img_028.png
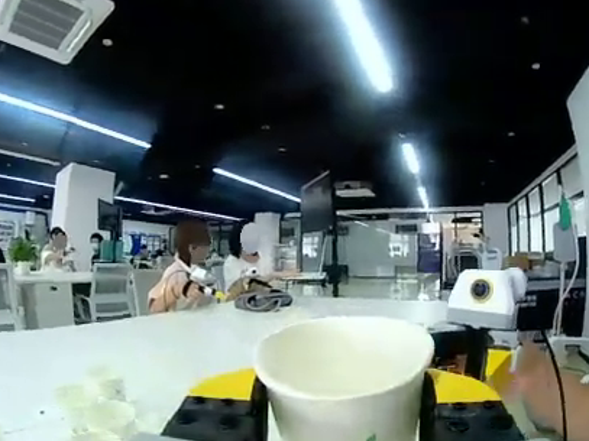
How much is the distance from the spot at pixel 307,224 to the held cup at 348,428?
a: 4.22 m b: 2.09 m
b

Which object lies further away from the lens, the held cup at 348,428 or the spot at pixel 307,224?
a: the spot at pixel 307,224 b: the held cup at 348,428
a

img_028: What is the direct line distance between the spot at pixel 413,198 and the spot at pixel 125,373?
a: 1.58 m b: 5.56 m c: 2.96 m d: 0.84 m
b

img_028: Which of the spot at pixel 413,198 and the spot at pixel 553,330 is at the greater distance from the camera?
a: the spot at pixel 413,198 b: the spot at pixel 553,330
a

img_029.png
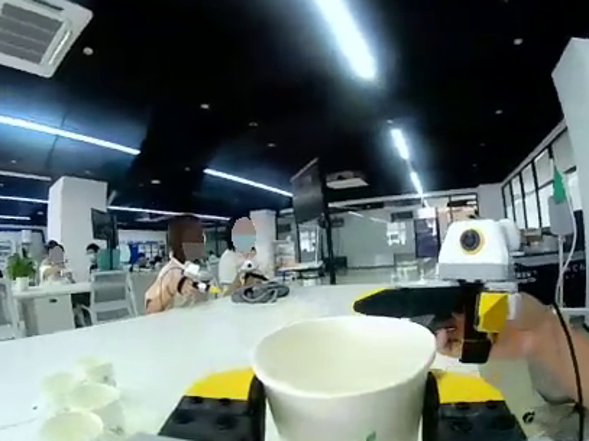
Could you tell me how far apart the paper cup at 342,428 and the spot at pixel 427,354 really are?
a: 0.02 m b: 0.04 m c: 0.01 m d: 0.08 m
b

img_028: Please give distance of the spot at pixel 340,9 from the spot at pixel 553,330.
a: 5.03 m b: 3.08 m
b

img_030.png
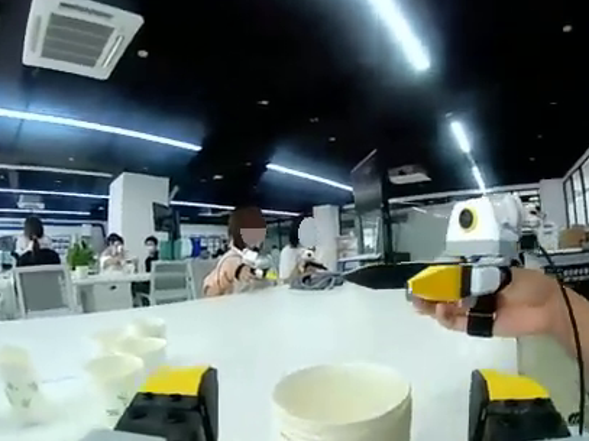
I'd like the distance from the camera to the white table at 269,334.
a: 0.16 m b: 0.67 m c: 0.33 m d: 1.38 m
b

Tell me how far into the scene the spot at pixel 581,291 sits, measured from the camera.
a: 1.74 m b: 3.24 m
a

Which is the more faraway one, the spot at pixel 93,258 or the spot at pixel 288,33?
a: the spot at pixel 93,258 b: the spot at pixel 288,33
a

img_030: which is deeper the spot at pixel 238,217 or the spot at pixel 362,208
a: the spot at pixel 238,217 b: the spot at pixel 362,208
b

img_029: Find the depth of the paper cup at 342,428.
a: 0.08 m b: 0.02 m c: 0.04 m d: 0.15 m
a

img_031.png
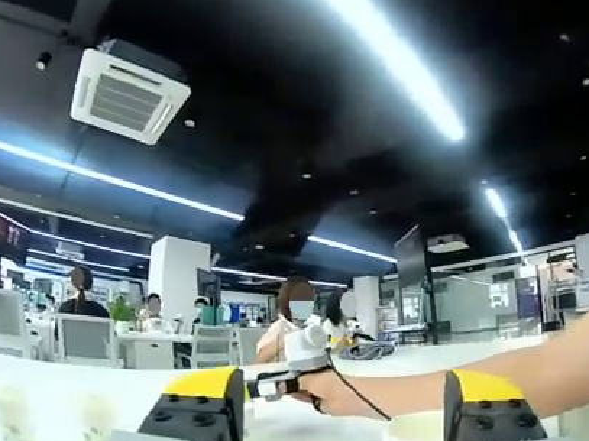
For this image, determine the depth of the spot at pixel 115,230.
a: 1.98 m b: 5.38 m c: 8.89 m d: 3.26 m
b

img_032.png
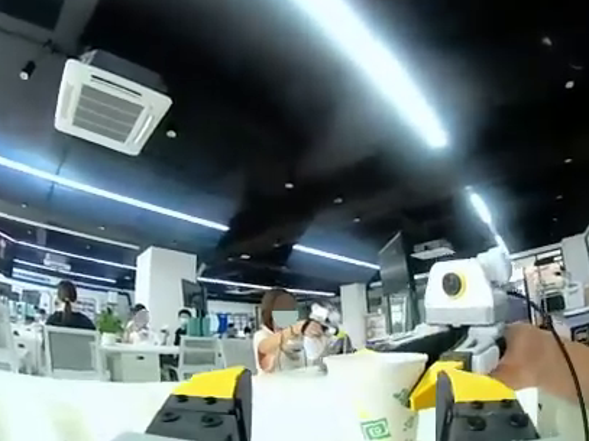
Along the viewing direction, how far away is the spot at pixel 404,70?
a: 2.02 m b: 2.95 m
a

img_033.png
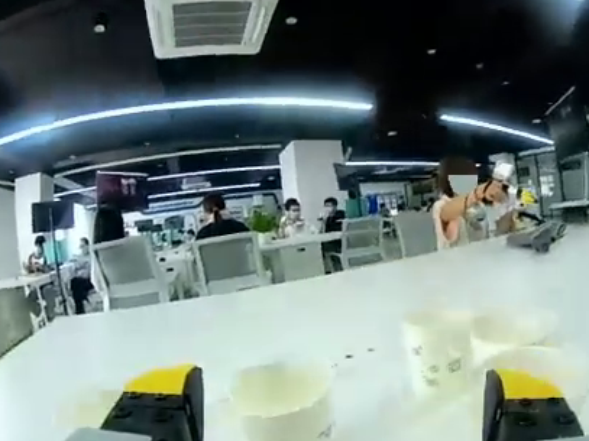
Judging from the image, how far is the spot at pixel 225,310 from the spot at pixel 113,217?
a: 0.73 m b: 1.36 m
b

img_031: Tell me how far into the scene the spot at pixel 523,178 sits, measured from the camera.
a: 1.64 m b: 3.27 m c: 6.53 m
b

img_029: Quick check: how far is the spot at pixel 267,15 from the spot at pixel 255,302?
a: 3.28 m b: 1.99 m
b

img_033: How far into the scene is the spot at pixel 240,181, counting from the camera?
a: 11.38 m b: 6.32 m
b

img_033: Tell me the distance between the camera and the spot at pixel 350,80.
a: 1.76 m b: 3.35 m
b

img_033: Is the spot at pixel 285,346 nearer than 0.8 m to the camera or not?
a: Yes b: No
a

